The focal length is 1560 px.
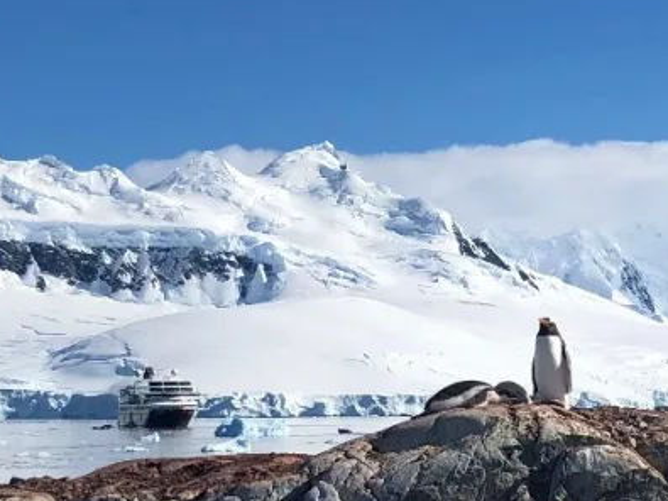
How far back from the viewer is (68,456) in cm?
3942

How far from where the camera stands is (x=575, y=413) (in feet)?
35.4

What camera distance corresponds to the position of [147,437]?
5249 cm

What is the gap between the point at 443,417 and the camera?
35.1 feet

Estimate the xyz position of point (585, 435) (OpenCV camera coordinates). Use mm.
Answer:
(1656, 1219, 10138)

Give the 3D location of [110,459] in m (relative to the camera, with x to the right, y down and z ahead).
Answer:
(-5.27, 4.98, 37.57)

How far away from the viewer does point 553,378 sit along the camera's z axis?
1512 cm

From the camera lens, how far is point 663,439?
10145 millimetres

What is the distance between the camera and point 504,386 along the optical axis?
13116 millimetres

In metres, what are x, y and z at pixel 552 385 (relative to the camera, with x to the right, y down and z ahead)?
(2.14, 1.32, 15.17)

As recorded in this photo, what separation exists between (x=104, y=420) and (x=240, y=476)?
62719 millimetres

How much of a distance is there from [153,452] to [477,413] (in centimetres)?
3152

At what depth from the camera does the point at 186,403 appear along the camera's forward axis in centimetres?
6156

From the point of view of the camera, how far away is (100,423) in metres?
67.6

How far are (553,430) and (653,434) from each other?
26.6 inches
